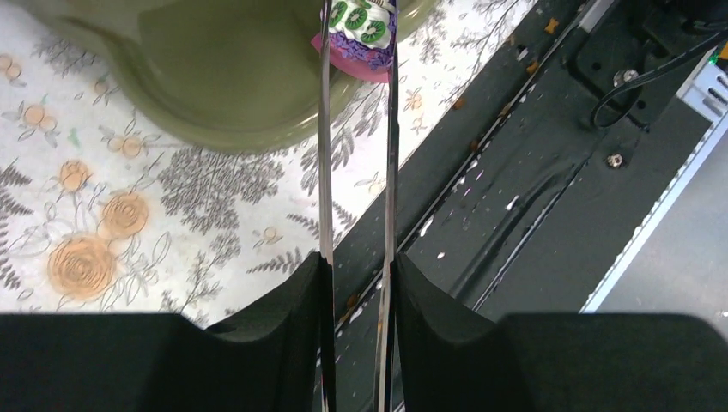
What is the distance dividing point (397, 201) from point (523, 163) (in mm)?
89

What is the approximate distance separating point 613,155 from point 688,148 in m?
0.06

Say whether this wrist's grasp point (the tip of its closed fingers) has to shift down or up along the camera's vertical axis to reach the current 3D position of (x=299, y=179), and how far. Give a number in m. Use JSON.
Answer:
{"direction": "up", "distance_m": 0.038}

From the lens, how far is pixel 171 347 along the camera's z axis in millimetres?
33

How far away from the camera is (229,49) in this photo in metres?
0.23

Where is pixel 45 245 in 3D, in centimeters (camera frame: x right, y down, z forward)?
(-19.7, 2.2, 22.4)

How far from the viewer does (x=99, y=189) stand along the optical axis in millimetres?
228

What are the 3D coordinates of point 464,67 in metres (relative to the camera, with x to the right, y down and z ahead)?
(0.067, -0.096, 0.249)

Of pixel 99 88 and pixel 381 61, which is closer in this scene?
pixel 381 61

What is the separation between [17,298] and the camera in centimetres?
22.2

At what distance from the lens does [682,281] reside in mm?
254

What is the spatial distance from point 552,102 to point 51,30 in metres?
0.33

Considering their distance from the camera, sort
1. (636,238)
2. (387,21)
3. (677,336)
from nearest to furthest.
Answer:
(677,336) → (387,21) → (636,238)

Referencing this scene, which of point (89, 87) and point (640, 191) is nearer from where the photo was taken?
point (89, 87)

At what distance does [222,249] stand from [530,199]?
205 mm

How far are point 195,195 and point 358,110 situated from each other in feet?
0.39

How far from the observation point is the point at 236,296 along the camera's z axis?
0.763 feet

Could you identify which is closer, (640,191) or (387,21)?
(387,21)

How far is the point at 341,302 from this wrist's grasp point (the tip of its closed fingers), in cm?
10.0

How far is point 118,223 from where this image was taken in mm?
228

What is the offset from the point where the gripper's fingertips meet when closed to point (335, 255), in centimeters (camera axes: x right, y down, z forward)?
(-1.8, 1.1, 9.0)

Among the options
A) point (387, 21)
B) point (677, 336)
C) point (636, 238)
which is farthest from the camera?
point (636, 238)

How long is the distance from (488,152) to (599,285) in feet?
0.39

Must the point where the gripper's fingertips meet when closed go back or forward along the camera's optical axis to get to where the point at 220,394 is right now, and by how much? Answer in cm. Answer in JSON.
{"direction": "back", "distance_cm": 10.6}

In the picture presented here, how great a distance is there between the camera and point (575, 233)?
24.8 cm

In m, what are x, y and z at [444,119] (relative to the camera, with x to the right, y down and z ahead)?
(0.054, -0.062, 0.254)

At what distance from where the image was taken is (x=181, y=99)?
0.735 ft
